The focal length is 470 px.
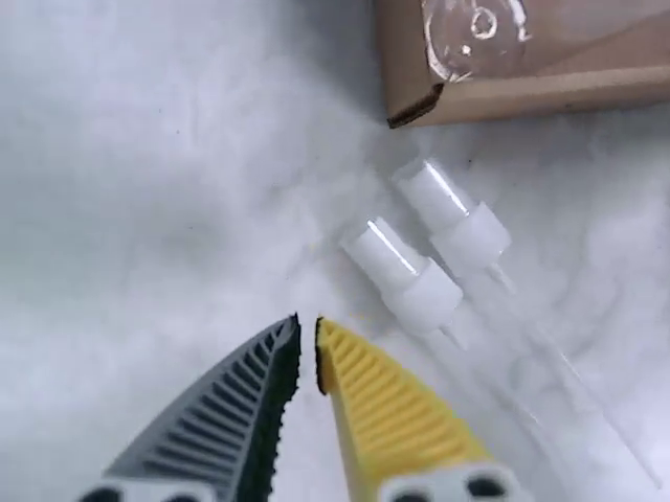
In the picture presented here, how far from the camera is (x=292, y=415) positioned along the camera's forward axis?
0.174 metres

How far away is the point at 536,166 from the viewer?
0.179 m

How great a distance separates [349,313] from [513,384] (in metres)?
0.072

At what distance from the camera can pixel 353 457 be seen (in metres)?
0.087

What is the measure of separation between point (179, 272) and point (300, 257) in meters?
0.042

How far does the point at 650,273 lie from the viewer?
0.191m

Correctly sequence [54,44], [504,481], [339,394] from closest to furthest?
[504,481], [339,394], [54,44]

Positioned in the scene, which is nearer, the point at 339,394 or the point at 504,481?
the point at 504,481

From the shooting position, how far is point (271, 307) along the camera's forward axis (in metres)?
0.169

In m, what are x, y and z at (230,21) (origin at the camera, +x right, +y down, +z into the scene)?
(-0.035, -0.077, 0.159)

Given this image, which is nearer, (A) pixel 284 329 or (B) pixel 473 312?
(A) pixel 284 329

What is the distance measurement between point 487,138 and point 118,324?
0.482 ft

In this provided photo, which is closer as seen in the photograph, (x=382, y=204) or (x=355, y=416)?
(x=355, y=416)

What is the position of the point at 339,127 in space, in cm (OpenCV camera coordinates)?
(0.1, -4.4, 16.7)

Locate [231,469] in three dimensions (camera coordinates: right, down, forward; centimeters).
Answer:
(-1.8, 3.6, 8.0)

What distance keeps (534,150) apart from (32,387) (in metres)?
0.197

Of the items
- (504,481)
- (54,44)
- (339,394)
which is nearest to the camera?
(504,481)

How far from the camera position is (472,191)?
0.578 ft

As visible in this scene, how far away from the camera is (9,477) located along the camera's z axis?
0.161 meters

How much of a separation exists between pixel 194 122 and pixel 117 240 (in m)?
0.047

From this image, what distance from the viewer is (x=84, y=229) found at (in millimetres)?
157

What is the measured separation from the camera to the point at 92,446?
0.165 meters

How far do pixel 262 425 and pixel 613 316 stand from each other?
0.159m
